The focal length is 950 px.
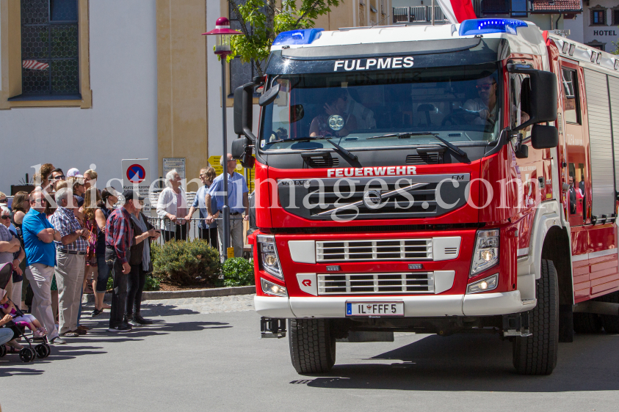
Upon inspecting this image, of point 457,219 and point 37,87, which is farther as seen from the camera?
point 37,87

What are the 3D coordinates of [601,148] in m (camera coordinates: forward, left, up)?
(10.56, -3.24, 0.64)

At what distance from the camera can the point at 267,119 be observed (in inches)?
323

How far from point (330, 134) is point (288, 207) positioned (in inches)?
28.2

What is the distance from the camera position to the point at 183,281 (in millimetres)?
16036

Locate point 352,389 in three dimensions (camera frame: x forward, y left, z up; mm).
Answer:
(8029, -365, -1554)

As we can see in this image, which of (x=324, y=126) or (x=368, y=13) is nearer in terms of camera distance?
(x=324, y=126)

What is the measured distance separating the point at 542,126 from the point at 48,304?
6105mm

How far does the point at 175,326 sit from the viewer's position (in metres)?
12.6

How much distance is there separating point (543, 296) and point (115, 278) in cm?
604

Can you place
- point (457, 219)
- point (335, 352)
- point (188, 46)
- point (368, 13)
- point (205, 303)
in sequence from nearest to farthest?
point (457, 219) → point (335, 352) → point (205, 303) → point (188, 46) → point (368, 13)

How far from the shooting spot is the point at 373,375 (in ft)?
28.6

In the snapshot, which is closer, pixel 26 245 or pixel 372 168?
pixel 372 168

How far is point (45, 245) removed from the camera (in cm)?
1092

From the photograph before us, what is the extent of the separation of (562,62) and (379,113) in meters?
2.54

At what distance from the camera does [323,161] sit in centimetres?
785

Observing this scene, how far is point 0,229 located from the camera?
10.6 m

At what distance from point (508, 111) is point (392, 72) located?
3.41ft

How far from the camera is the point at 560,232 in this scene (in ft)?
30.0

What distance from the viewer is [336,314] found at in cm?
788

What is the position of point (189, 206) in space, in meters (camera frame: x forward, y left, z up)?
(20.50, 2.60, -0.01)

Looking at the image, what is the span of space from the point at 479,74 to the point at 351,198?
1493 mm

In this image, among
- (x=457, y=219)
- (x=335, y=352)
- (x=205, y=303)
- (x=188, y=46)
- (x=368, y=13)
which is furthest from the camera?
(x=368, y=13)
